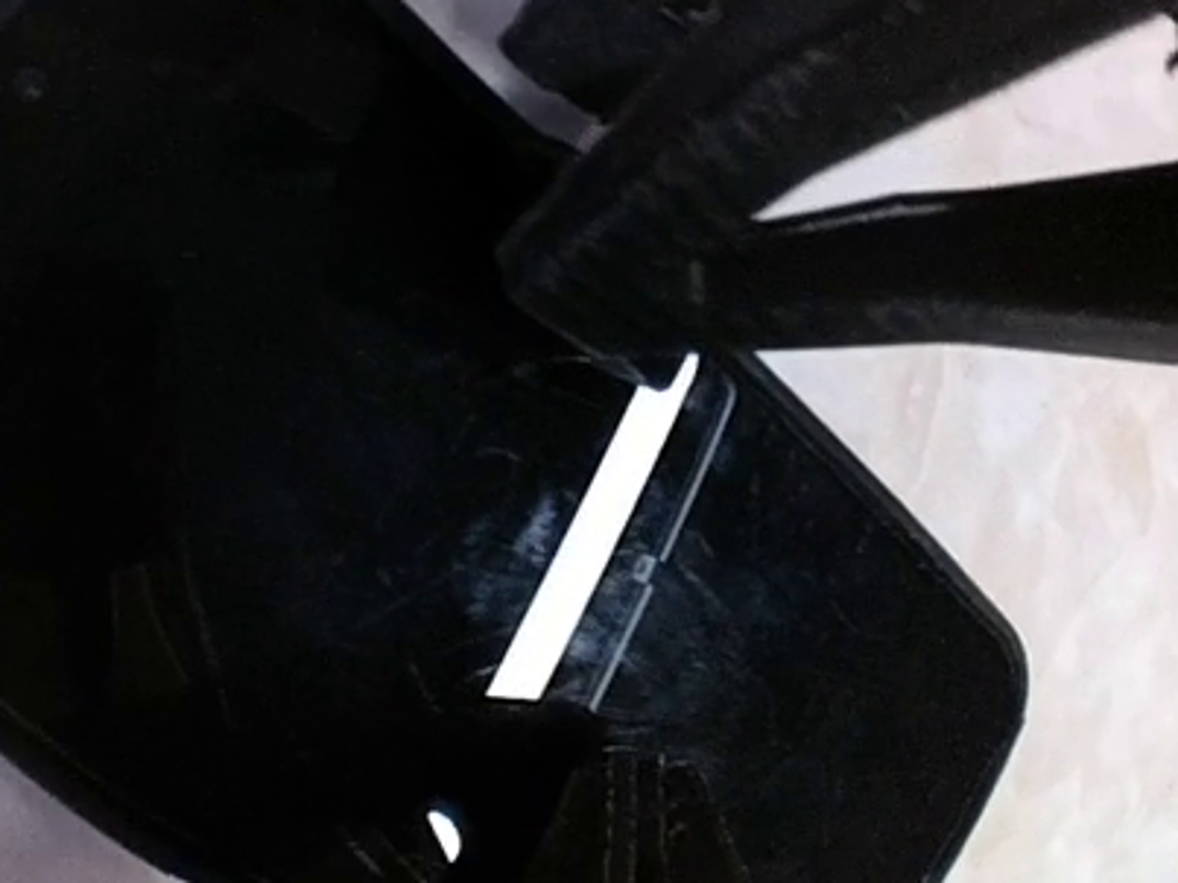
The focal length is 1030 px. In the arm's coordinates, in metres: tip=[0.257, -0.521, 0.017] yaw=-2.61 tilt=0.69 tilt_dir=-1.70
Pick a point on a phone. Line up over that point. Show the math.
Phone: pixel (118, 352)
Where the gripper would land: (568, 758)
Error right in the image ≈ -0.046 m
Error up in the image ≈ 0.046 m
Image right, in the arm's axes = (cos(yaw), sin(yaw)) = (cos(-2.61), sin(-2.61)) = (-0.862, -0.507)
Image up, in the arm's axes = (-sin(yaw), cos(yaw)) = (0.507, -0.862)
Move = error right × image right + error up × image up = -0.046 × (-0.862, -0.507) + 0.046 × (0.507, -0.862) = (0.063, -0.016) m
Target = tip + move = (0.257, -0.521) + (0.063, -0.016) = (0.320, -0.537) m
Length of the move = √(0.063² + (-0.016)²) = 0.065 m
Lined up already (within 0.02 m)? 0.065 ≥ 0.02, so no
